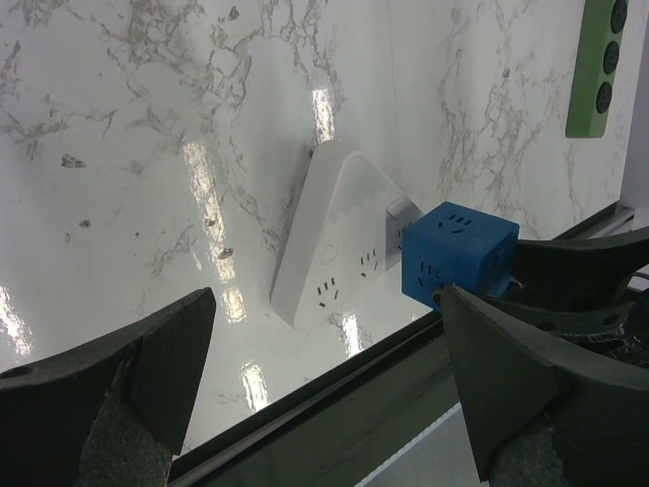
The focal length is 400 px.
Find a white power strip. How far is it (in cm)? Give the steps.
Location: (352, 215)
Edge pixels: (327, 316), (373, 166)
Apparent size = √((373 - 327)² + (316 - 166)²) = 157 px
Actual size ≈ 11.6 cm
Distance = focal length × actual size / apparent size = 400 × 11.6 / 157 = 29.6 cm
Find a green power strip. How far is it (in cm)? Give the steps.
Location: (604, 15)
Edge pixels: (576, 65), (615, 71)
Apparent size = √((615 - 576)² + (71 - 65)²) = 39 px
Actual size ≈ 4.8 cm
Distance = focal length × actual size / apparent size = 400 × 4.8 / 39 = 49.2 cm
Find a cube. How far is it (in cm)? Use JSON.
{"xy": [460, 246], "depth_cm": 25.6}
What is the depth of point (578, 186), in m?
0.566
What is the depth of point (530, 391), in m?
0.082
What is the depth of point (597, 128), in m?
0.496
